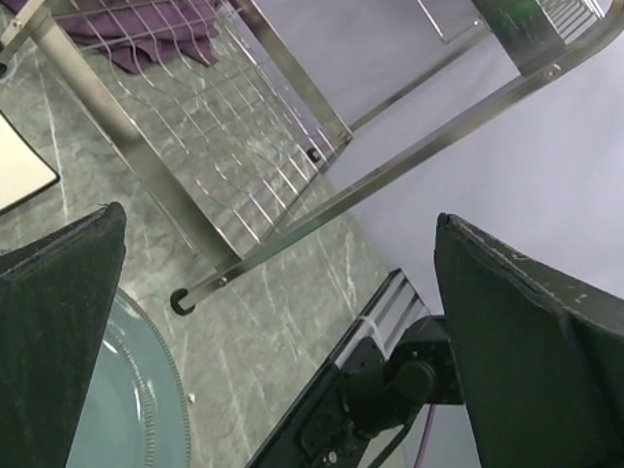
Give the straight-line distance between the teal plate near [132, 430] and the tool tip.
=> 28.8 cm
